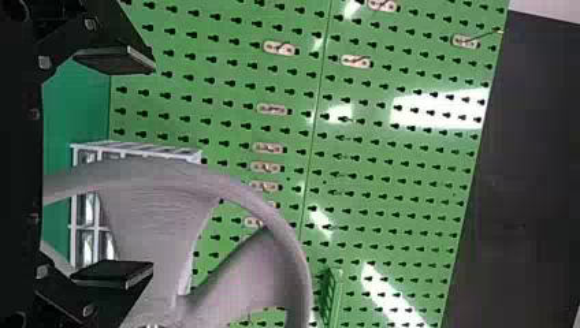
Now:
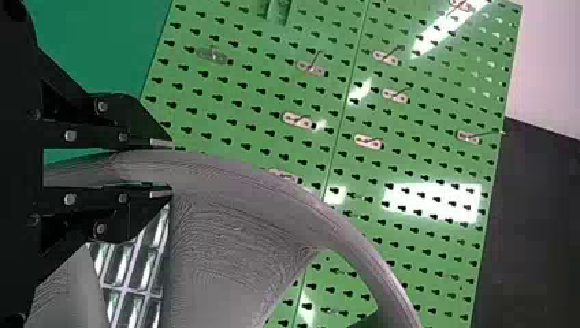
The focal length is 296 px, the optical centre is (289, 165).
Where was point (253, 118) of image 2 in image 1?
[233, 52]
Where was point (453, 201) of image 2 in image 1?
[447, 113]
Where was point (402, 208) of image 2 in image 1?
[395, 126]
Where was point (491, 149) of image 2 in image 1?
[490, 52]
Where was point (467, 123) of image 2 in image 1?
[464, 26]
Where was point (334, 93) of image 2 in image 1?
[315, 11]
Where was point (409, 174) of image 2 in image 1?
[401, 90]
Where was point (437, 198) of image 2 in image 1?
[430, 112]
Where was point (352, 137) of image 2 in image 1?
[338, 58]
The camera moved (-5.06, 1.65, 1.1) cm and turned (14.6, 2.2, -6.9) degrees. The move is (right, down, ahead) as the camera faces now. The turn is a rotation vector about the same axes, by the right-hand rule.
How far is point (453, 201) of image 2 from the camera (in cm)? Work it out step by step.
Same point in image 1: (447, 113)
Lens distortion: small
Corrected for the turn = (447, 113) rotated by (-14.6, -2.2, 6.9) degrees = (433, 207)
Parallax in x = 433 - 453 = -20 px
Pixels from centre = 433 - 289 = 144 px
Depth = (focal length * move right - pixels from centre * move ahead) / parallax = (296 * (-5.06) - 144 * 1.1) / (-20) = (-1497.76 - 158.4) / (-20) = -1656.16 / (-20) = 82.8 cm
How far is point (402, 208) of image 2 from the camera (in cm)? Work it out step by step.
Same point in image 1: (395, 126)
Lens distortion: small
Corrected for the turn = (395, 126) rotated by (-14.6, -2.2, 6.9) degrees = (382, 214)
Parallax in x = 382 - 402 = -20 px
Pixels from centre = 382 - 289 = 93 px
Depth = (focal length * move right - pixels from centre * move ahead) / parallax = (296 * (-5.06) - 93 * 1.1) / (-20) = (-1497.76 - 102.3) / (-20) = -1600.06 / (-20) = 80.0 cm
